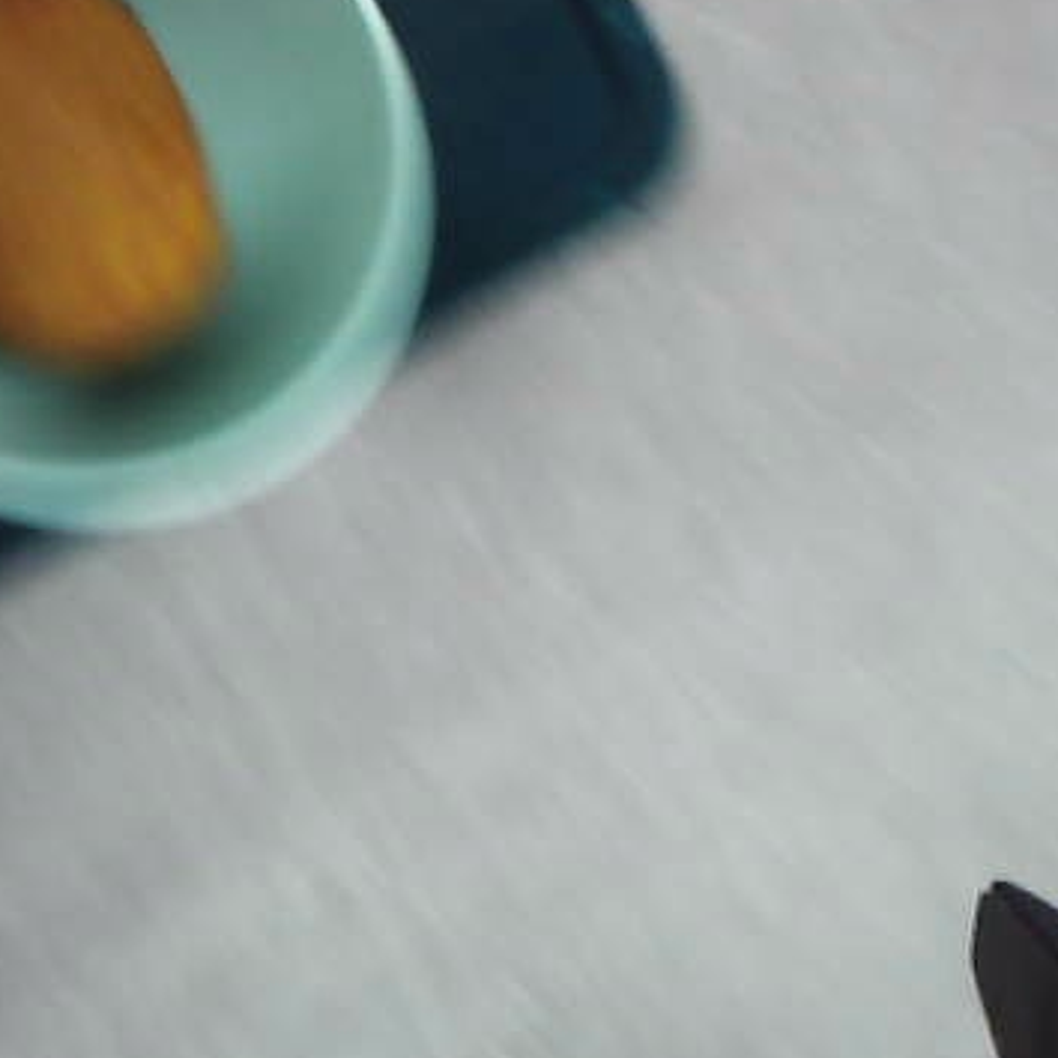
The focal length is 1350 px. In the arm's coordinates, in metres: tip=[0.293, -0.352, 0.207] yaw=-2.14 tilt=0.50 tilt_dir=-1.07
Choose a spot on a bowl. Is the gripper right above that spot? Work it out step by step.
Bowl: pixel (345, 333)
Spot straight below the gripper: (277, 799)
Error right in the picture ~ 0.007 m
Error up in the picture ~ 0.093 m
Picture right, in the arm's axes = (cos(yaw), sin(yaw)) = (cos(-2.14), sin(-2.14)) = (-0.539, -0.842)
Picture up, in the arm's axes = (-sin(yaw), cos(yaw)) = (0.842, -0.539)
Move = error right * picture right + error up * picture up = 0.007 * (-0.539, -0.842) + 0.093 * (0.842, -0.539) = (0.075, -0.056) m
New position = tip + move = (0.293, -0.352) + (0.075, -0.056) = (0.368, -0.408) m
Distance to move = sqrt(0.075**2 + (-0.056)**2) = 0.094 m
Lined up (within 0.02 m)? 0.094 >= 0.02, so no
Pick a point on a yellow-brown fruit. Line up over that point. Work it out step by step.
Yellow-brown fruit: pixel (46, 159)
Spot straight below the gripper: (277, 799)
Error right in the picture ~ -0.048 m
Error up in the picture ~ 0.121 m
Picture right, in the arm's axes = (cos(yaw), sin(yaw)) = (cos(-2.14), sin(-2.14)) = (-0.539, -0.842)
Picture up, in the arm's axes = (-sin(yaw), cos(yaw)) = (0.842, -0.539)
Move = error right * picture right + error up * picture up = -0.048 * (-0.539, -0.842) + 0.121 * (0.842, -0.539) = (0.128, -0.025) m
New position = tip + move = (0.293, -0.352) + (0.128, -0.025) = (0.421, -0.377) m
Distance to move = sqrt(0.128**2 + (-0.025)**2) = 0.130 m
Lined up before moving (within 0.02 m)? 0.130 >= 0.02, so no
